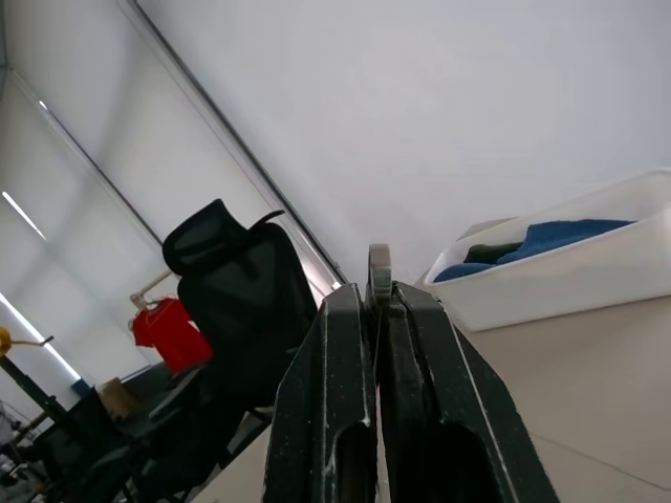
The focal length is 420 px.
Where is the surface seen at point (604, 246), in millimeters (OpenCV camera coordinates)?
(242, -3, 367)

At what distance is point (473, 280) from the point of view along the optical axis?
0.447m

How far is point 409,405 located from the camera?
0.201ft

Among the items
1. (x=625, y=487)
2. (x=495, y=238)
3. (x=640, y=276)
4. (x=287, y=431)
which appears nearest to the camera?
(x=287, y=431)

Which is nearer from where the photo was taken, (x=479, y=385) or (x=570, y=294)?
(x=479, y=385)

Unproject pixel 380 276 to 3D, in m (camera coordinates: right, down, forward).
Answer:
(0.009, 0.005, 0.082)

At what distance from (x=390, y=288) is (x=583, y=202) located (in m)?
0.453

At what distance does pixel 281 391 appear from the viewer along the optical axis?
6.5cm

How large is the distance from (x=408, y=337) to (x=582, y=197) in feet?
1.507

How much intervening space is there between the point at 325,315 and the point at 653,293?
1.392 ft

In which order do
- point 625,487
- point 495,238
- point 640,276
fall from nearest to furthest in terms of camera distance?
1. point 625,487
2. point 640,276
3. point 495,238

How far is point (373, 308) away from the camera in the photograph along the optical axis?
81 mm

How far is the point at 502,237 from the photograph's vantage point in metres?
0.512

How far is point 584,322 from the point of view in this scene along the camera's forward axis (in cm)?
41.3

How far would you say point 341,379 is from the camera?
62 millimetres

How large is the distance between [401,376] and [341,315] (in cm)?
1.6

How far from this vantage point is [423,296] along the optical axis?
0.083 meters

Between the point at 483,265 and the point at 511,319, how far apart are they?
68 mm

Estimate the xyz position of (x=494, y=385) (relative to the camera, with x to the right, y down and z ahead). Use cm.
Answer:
(2.5, 2.1, 6.3)

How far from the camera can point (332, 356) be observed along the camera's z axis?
2.60 inches

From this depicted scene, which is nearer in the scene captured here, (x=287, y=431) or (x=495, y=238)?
(x=287, y=431)

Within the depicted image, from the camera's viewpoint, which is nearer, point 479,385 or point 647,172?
point 479,385

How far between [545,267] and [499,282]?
0.050 metres
